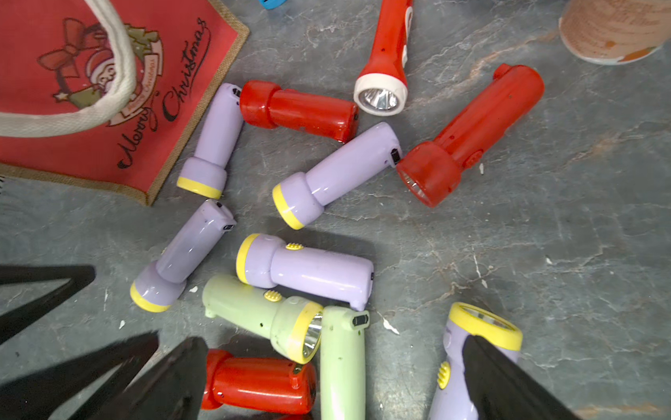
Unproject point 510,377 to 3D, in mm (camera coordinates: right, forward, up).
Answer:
(48, 75, -43)

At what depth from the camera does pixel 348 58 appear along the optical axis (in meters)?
0.29

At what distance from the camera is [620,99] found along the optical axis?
0.664 feet

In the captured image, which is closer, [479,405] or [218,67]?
[479,405]

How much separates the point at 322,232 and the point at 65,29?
10.01 inches

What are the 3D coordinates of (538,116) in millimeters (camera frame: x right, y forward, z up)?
(170, 219, 74)

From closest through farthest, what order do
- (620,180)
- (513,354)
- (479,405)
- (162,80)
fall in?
(479,405)
(513,354)
(620,180)
(162,80)

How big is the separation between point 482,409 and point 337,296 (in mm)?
144

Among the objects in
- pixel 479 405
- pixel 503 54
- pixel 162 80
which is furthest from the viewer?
pixel 162 80

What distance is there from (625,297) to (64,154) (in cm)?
48.5

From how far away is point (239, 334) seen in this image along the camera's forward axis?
11.18 inches

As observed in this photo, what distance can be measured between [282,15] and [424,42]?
0.18 m

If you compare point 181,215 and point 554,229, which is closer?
point 554,229

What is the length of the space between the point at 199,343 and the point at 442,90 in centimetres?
26.1

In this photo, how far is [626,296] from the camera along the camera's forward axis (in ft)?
0.62

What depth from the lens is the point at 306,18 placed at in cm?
31.2

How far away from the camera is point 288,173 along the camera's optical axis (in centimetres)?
29.1

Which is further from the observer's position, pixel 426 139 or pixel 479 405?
pixel 426 139

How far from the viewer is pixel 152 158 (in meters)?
0.34

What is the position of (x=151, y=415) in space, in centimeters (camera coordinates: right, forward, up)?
(-4.7, 7.0, -4.9)

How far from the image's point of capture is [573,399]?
0.19m

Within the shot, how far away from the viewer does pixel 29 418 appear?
0.401ft

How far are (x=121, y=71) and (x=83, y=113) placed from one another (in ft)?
0.14
